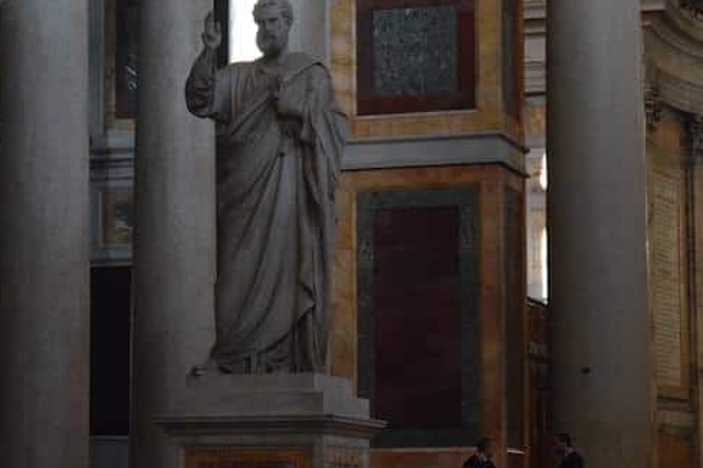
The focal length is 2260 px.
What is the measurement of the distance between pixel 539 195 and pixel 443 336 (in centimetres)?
821

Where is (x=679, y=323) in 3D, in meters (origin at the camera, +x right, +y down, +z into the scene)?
(4.48, 1.23, 31.04)

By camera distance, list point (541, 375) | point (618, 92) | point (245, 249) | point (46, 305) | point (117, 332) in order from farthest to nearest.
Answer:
point (541, 375) → point (117, 332) → point (618, 92) → point (46, 305) → point (245, 249)

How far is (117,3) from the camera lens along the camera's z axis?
22.9m

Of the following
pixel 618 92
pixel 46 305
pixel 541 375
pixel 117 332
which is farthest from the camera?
pixel 541 375

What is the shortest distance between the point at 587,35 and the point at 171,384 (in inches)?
175

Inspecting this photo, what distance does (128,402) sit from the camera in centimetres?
2174

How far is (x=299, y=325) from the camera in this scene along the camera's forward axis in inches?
500

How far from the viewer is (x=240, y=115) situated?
12784mm

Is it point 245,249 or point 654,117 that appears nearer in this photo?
point 245,249

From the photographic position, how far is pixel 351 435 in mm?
13149

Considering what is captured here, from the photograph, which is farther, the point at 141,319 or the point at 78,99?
the point at 141,319

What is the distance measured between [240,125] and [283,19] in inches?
26.1

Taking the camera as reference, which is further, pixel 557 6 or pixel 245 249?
pixel 557 6

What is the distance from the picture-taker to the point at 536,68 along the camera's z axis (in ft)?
92.1

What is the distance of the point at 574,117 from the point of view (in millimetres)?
18411

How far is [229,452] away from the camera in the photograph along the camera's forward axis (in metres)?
12.7

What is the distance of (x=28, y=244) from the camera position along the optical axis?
15623 mm

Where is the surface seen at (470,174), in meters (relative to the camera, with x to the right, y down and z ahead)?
(1.12, -0.56, 21.35)

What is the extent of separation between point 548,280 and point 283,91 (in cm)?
610

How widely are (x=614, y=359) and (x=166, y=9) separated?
4946 mm

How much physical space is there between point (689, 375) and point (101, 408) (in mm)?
11366

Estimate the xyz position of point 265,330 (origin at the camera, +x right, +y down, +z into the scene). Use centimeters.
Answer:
(-49, 55, 1272)
